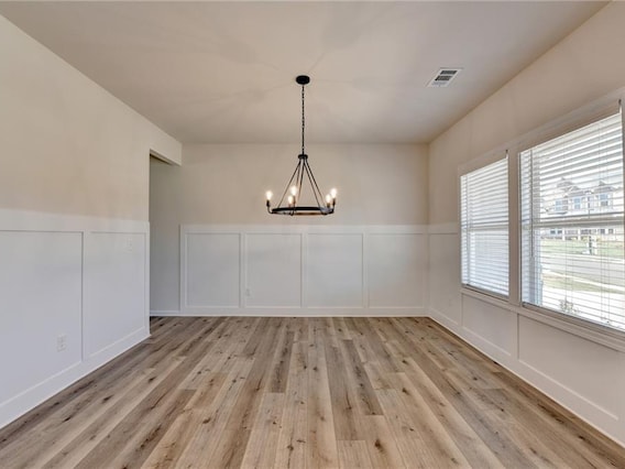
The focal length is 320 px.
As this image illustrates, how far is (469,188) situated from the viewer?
13.0 ft

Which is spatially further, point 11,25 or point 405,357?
point 405,357

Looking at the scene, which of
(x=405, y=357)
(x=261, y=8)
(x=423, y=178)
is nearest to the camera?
(x=261, y=8)

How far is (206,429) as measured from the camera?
2103mm

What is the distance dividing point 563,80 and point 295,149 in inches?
137

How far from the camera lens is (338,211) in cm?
518

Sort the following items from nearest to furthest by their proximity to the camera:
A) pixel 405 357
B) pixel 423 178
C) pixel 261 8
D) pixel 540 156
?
1. pixel 261 8
2. pixel 540 156
3. pixel 405 357
4. pixel 423 178

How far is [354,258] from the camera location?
5.17 m

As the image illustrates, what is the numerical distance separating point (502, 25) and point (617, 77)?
2.62 ft

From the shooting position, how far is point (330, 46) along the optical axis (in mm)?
2465

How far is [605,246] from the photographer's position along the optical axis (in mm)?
2134

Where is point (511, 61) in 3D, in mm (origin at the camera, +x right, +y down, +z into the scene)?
(1685, -1471, 2708)

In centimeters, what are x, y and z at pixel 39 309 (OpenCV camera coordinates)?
(-212, 59, 242)

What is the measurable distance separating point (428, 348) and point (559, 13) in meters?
3.18

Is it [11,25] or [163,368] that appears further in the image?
[163,368]

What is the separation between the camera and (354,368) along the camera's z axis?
3094 mm

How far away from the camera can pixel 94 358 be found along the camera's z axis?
302 cm

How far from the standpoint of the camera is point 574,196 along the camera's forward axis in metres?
2.37

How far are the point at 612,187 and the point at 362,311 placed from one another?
11.8 feet

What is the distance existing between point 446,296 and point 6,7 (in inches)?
206

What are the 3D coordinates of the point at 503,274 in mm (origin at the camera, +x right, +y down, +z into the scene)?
(1943, 409, 3247)

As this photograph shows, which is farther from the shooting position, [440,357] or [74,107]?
[440,357]

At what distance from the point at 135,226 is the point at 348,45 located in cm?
309
